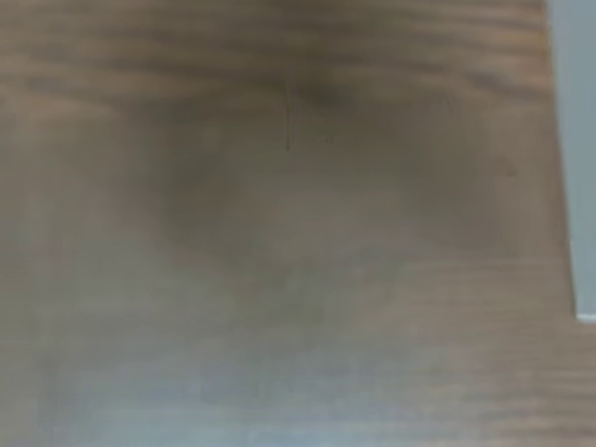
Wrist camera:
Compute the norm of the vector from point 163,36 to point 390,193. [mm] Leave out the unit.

128

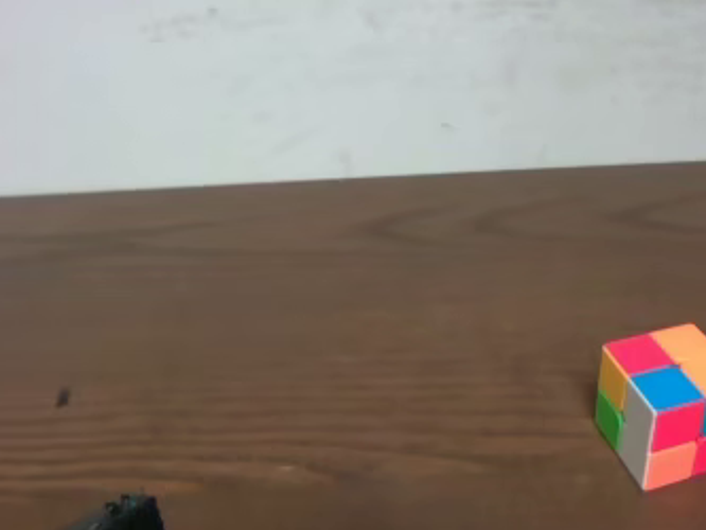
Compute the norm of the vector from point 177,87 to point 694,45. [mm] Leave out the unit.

426

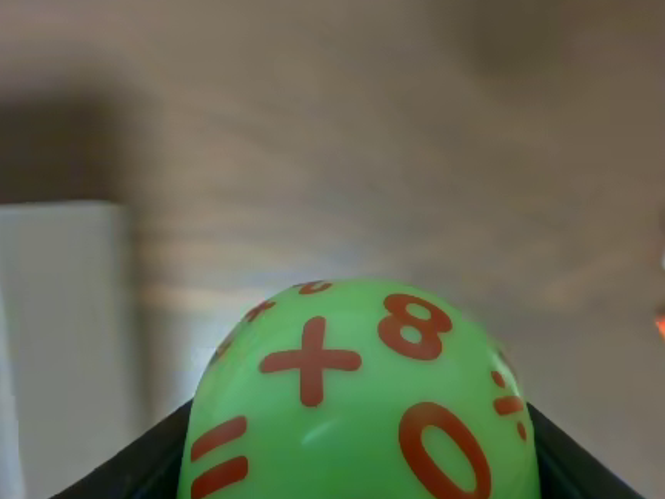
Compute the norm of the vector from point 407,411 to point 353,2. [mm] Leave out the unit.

270

